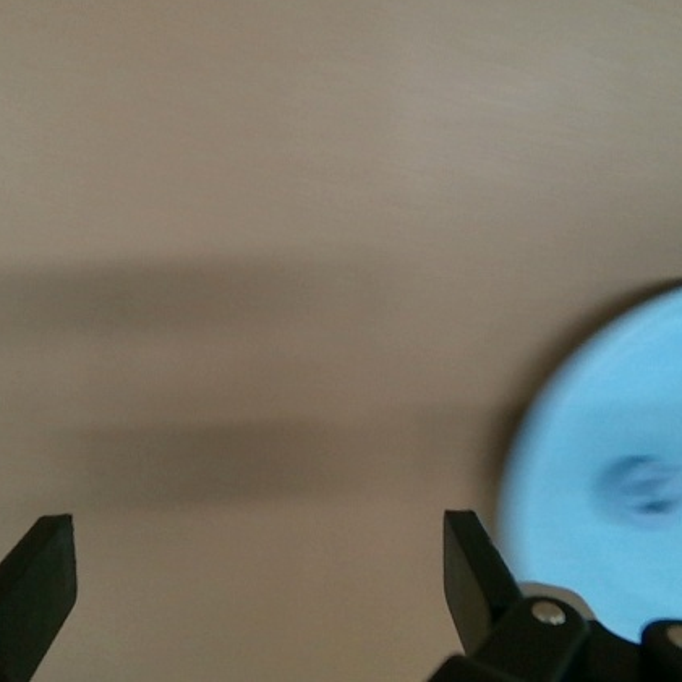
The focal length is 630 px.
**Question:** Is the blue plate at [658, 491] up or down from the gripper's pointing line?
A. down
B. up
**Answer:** A

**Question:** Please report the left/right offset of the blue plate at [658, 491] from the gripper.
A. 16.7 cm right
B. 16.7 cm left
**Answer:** A

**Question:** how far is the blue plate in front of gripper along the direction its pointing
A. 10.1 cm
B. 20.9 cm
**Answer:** A

